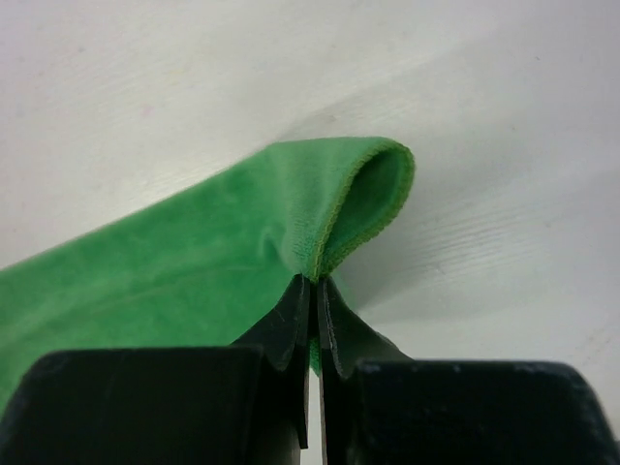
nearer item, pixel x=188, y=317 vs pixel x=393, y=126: pixel x=393, y=126
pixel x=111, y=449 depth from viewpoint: 29 millimeters
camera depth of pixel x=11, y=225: 344 millimeters
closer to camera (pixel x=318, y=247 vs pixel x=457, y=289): pixel x=318, y=247
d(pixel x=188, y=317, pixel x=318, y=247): 221 millimeters
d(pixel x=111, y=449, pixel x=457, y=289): 282 millimeters
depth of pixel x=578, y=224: 261 millimeters
